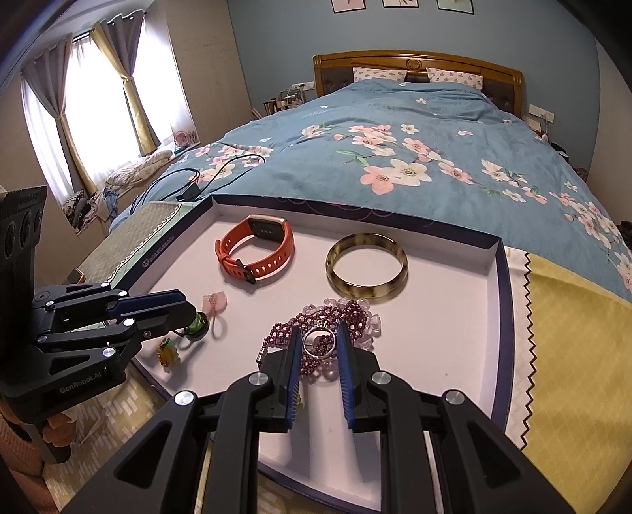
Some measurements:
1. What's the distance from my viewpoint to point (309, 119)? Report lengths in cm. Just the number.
83.3
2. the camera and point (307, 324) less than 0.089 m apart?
No
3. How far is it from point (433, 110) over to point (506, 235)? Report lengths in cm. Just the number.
111.0
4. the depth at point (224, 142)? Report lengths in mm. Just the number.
918
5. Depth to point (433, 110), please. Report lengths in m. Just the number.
0.967
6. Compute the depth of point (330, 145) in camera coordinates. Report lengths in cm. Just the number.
49.7
